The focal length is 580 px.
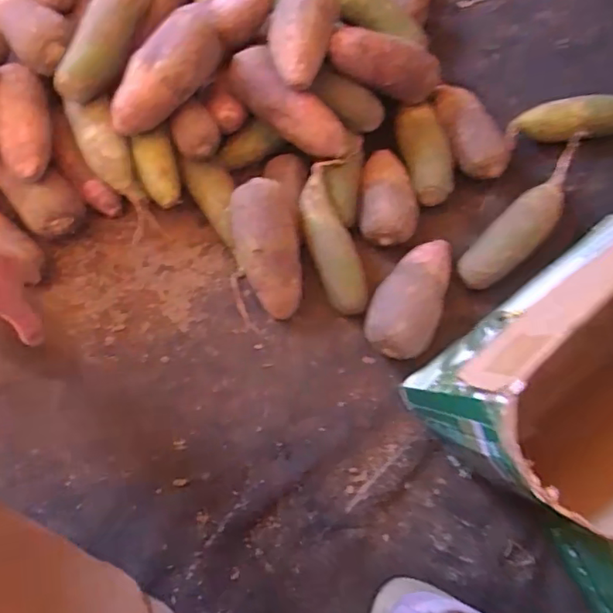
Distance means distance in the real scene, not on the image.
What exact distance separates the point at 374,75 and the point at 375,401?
1.301 feet

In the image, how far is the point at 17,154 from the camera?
65.8cm

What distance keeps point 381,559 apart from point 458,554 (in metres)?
0.08

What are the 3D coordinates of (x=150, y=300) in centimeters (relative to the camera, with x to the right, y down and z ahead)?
(-19.3, -0.7, 71.9)

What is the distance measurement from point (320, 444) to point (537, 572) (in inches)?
10.42

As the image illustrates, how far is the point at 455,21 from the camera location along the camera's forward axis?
895 mm

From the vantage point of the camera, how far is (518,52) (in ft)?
2.88

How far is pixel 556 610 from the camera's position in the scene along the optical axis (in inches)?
23.70

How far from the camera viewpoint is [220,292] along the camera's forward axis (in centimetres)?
72.5

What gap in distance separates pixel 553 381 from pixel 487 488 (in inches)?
5.59

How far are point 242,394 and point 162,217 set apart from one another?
0.26 m

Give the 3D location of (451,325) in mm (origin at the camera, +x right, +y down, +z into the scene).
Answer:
(181, 24, 726)

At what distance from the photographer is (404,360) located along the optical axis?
69.4 centimetres

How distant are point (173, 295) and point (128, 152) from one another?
0.597 ft

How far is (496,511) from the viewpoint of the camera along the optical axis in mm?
646

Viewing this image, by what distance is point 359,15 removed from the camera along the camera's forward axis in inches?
30.41

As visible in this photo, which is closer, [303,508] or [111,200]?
[303,508]

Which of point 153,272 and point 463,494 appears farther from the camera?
point 153,272

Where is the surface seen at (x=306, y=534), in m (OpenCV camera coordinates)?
(0.000, 0.247, 0.629)

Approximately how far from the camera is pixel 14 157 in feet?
2.16

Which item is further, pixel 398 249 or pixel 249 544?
pixel 398 249
